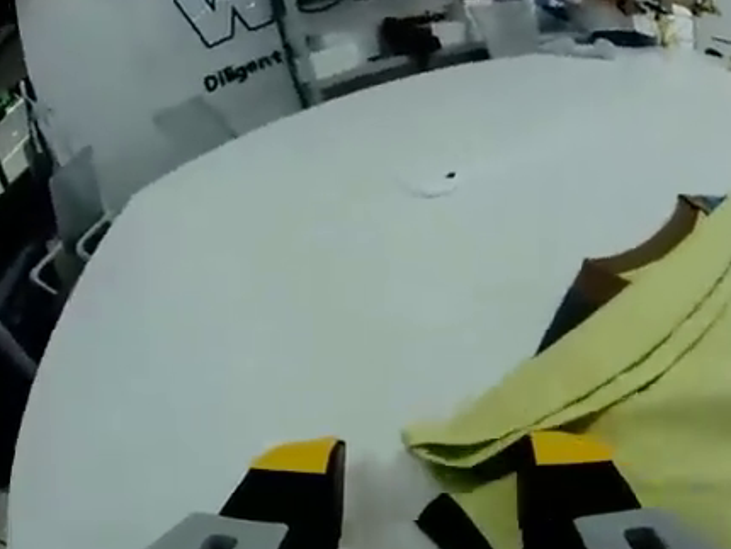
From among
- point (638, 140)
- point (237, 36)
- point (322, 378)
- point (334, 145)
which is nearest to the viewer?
point (322, 378)

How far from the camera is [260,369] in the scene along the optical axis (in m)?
0.18

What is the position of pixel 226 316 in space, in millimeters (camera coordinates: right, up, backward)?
(-95, -28, -231)

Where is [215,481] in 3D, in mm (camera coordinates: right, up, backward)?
(-74, -94, -137)

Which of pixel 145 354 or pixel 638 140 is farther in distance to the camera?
pixel 638 140

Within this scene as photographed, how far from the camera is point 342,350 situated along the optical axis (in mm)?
179

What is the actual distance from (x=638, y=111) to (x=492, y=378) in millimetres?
444

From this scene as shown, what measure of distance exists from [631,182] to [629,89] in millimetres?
389

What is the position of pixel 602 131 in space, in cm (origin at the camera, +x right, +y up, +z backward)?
(24.8, 15.7, -30.4)

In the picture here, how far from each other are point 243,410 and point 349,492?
72 mm

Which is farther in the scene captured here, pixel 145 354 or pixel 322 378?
pixel 145 354

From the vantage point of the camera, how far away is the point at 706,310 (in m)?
0.11

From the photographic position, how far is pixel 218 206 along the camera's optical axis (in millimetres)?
413

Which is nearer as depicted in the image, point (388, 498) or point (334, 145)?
point (388, 498)

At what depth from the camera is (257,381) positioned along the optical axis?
0.18m

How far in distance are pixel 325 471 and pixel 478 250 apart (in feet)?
0.53

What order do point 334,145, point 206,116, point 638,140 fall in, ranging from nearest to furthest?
point 638,140 < point 334,145 < point 206,116

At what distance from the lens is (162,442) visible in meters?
0.16

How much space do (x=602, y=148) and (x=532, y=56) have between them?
76.7cm

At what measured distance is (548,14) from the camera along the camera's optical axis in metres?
2.27

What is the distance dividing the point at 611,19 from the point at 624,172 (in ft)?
4.19

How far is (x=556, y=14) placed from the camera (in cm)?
226.6

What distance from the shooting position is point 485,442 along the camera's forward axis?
0.363ft
